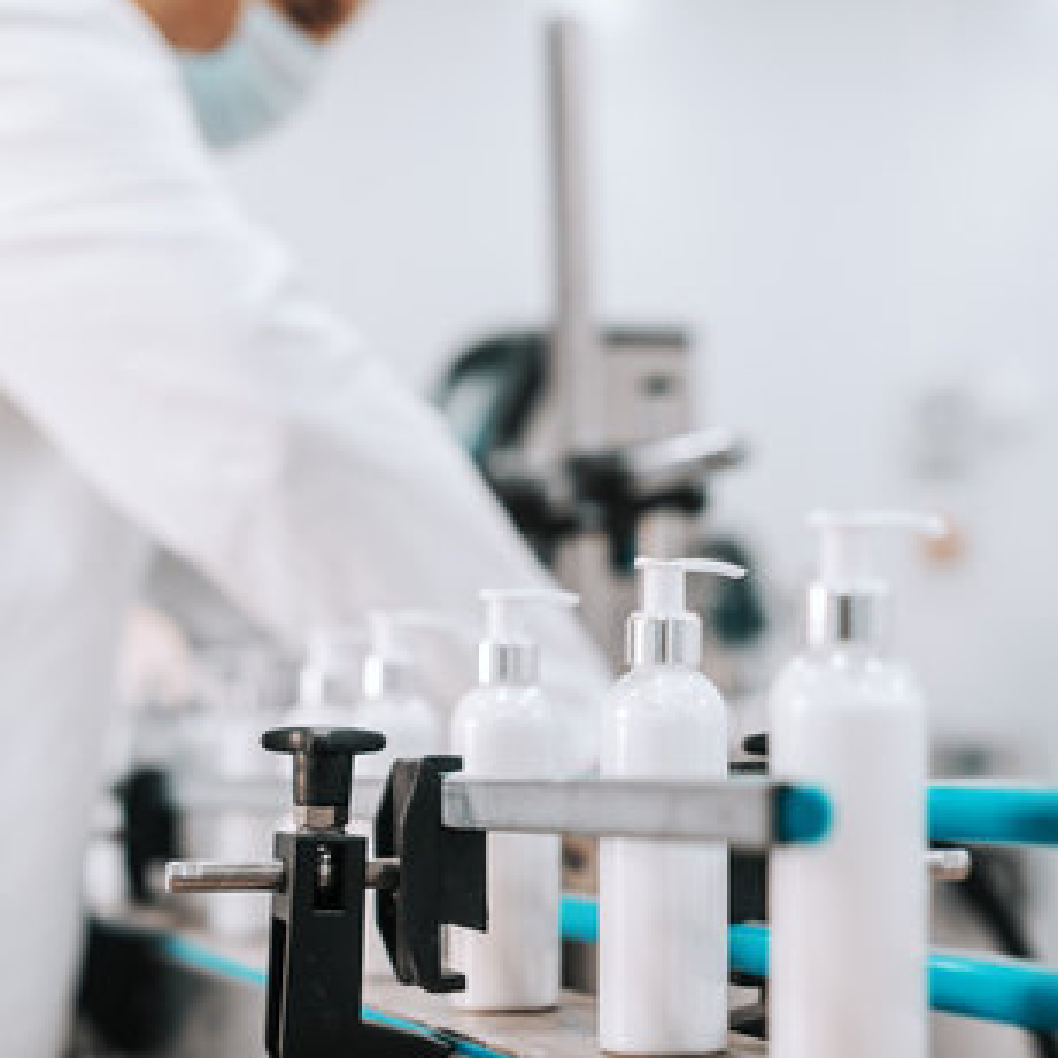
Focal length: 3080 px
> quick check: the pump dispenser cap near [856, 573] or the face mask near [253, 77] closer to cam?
pump dispenser cap
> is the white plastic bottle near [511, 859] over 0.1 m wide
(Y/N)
N
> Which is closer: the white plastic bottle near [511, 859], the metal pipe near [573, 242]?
white plastic bottle
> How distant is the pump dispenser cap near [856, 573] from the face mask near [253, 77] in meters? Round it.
1.2
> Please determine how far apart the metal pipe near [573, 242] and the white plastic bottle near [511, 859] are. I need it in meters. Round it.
0.9
